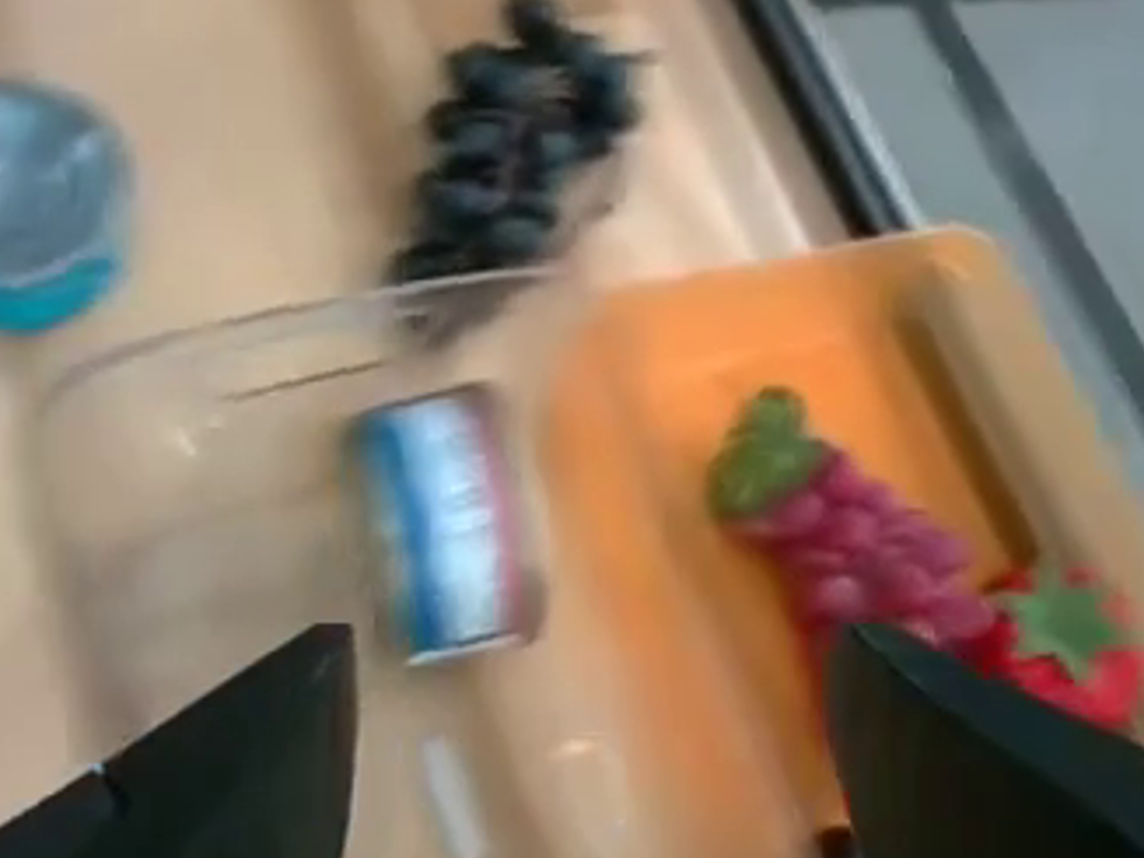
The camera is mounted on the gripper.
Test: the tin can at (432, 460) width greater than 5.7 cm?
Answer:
nope
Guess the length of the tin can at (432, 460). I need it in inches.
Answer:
3.0 in
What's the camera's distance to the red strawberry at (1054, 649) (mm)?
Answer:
382 mm
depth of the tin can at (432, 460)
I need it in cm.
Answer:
32.3 cm
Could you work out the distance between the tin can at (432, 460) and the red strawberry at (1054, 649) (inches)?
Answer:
8.8 in
